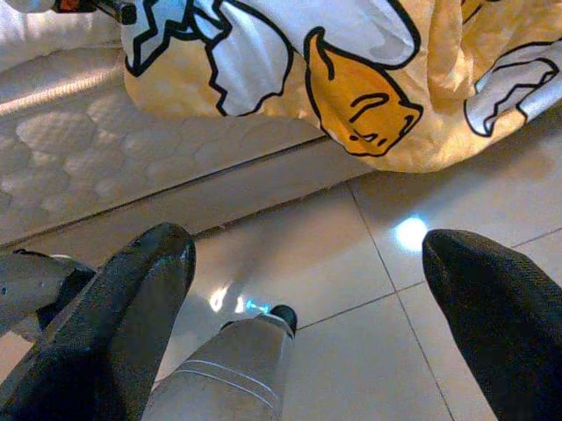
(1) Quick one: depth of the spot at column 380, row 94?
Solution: I'd estimate 35.2 centimeters.
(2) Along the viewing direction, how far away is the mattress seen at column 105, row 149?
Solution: Its depth is about 39.8 centimeters.
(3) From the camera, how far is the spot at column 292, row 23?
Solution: About 30.7 centimeters from the camera.
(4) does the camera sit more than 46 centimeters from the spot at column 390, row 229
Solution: yes
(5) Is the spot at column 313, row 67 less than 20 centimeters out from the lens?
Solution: no
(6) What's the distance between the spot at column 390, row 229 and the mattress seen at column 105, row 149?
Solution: Roughly 53.3 centimeters in a straight line.
